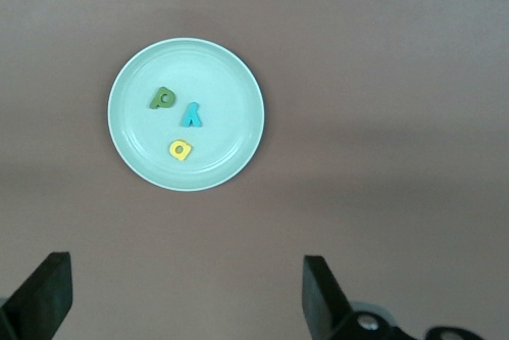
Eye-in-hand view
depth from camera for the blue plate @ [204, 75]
508 millimetres
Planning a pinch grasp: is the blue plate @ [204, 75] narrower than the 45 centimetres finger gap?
yep
